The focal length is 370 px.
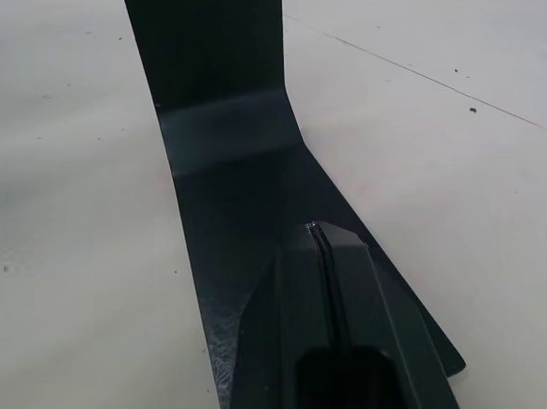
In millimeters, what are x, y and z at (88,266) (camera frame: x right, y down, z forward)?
(-58, 20, 116)

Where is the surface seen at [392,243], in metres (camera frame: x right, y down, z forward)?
(0.038, 0.013, 0.119)

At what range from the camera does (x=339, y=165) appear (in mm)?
147

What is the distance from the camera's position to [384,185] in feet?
0.46

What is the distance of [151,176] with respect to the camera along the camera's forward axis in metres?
0.14

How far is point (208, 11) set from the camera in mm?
120

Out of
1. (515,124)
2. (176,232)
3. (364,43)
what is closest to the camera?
(176,232)

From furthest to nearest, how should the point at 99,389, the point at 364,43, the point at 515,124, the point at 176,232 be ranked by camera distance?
the point at 364,43
the point at 515,124
the point at 176,232
the point at 99,389

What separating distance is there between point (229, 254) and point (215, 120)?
58 mm

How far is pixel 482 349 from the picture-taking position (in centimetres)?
9.4

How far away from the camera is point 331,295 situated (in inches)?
2.56

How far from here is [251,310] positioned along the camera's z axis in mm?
70

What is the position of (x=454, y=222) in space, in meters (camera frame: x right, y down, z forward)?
(0.061, 0.006, 0.125)

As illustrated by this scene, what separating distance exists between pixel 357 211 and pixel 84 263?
0.09 metres

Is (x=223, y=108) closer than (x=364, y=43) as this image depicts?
Yes

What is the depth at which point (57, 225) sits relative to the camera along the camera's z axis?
129mm

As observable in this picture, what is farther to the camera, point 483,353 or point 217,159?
point 217,159

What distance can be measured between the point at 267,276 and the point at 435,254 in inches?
2.57

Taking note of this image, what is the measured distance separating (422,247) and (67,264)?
0.11 m

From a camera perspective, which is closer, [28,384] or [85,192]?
[28,384]

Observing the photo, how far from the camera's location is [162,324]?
0.332ft

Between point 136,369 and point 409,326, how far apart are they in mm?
68
